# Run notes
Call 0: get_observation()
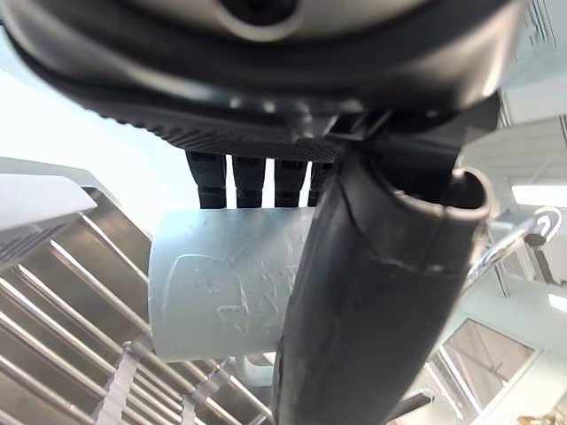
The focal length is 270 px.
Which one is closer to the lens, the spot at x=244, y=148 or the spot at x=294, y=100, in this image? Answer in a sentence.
Of the spot at x=294, y=100 and the spot at x=244, y=148, the one nearer the lens is the spot at x=294, y=100.
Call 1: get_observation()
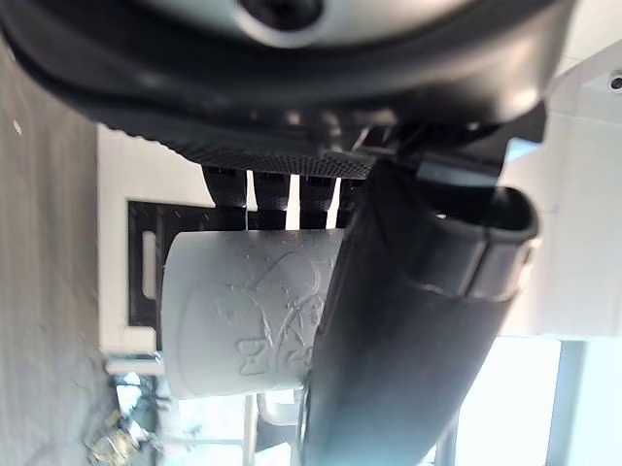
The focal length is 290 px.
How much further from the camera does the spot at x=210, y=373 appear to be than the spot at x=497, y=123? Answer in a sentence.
Along the optical axis, the spot at x=210, y=373 is offset behind the spot at x=497, y=123 by 47 mm.
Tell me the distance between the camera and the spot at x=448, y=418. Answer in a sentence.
The spot at x=448, y=418 appears at a camera distance of 65 mm.
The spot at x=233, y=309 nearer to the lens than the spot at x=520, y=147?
No
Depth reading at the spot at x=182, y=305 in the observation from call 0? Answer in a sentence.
The camera is separated from the spot at x=182, y=305 in the observation from call 0 by 95 mm.
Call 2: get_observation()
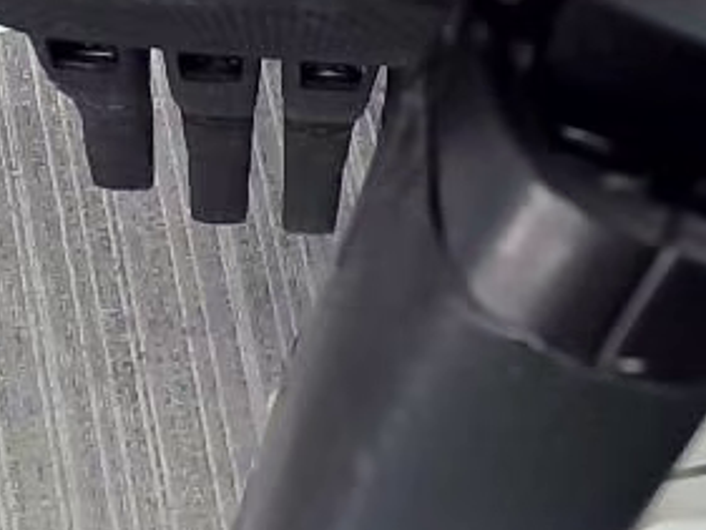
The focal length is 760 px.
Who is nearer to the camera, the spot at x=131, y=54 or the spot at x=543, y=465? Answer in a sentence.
Between the spot at x=543, y=465 and the spot at x=131, y=54, the nearer to the camera turns out to be the spot at x=543, y=465.
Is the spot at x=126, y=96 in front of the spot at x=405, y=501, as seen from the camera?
No
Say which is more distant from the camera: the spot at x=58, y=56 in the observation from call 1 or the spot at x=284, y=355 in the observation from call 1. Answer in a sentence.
Of the spot at x=58, y=56 in the observation from call 1 and the spot at x=284, y=355 in the observation from call 1, the more remote from the camera is the spot at x=284, y=355 in the observation from call 1.
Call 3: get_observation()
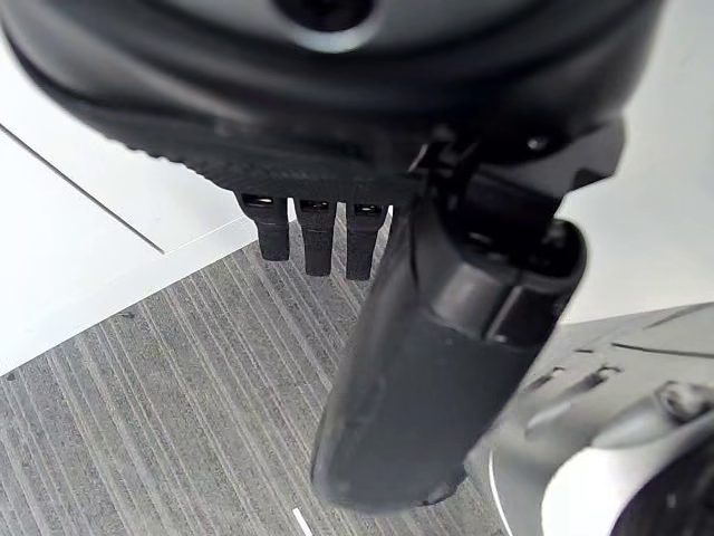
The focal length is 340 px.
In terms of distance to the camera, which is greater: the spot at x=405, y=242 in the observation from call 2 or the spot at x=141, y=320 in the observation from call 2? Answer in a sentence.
In terms of distance to the camera, between the spot at x=405, y=242 in the observation from call 2 and the spot at x=141, y=320 in the observation from call 2 the larger belongs to the spot at x=141, y=320 in the observation from call 2.
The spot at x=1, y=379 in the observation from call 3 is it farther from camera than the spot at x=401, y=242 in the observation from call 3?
Yes
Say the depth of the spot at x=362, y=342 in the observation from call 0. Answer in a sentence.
Looking through the camera, the spot at x=362, y=342 in the observation from call 0 is about 60 mm away.
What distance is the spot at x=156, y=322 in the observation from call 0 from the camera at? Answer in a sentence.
As far as I can tell, the spot at x=156, y=322 in the observation from call 0 is 94 mm from the camera.
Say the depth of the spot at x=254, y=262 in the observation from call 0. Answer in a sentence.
The spot at x=254, y=262 in the observation from call 0 sits 101 mm from the camera.
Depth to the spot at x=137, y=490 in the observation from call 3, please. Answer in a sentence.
From the lens, the spot at x=137, y=490 in the observation from call 3 is about 547 mm away.
